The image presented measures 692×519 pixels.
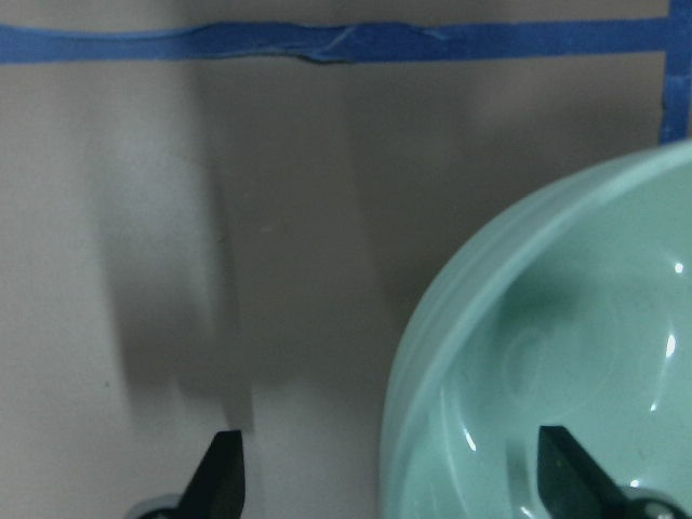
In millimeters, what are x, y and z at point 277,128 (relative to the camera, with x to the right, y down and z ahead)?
(-20, -38, 144)

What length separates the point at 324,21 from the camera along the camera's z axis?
139mm

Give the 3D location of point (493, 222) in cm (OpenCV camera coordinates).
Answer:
(4.6, -1.3, 15.9)

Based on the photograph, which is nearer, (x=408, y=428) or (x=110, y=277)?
(x=408, y=428)

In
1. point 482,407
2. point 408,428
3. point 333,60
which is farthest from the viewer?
point 482,407

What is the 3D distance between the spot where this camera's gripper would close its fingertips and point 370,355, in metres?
0.03

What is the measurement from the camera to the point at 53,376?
15.1cm

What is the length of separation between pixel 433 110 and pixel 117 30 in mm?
89

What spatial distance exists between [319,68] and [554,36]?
0.07 meters

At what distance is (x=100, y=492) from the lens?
0.16 m

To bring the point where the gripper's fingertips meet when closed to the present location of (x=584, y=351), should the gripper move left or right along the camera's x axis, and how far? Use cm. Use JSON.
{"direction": "right", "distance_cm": 6.6}

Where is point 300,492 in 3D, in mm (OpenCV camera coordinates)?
(-17, 78, 170)

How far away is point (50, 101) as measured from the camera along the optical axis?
0.437ft

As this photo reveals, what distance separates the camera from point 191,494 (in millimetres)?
113

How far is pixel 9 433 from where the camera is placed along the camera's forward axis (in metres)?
0.15

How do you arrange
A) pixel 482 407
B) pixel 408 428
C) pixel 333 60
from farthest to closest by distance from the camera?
pixel 482 407 → pixel 333 60 → pixel 408 428

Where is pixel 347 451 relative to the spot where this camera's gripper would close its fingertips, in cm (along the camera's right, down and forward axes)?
(-1.3, 0.6, 0.8)

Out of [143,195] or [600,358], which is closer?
[143,195]

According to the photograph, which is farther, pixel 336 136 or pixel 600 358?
pixel 600 358

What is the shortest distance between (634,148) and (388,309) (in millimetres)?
96

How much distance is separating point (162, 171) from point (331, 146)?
0.05 metres

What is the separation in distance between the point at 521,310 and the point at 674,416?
68mm

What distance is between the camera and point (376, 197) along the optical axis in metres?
0.15

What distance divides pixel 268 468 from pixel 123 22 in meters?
0.14

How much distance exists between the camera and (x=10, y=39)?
5.05 inches

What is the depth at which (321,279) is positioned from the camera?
0.16m
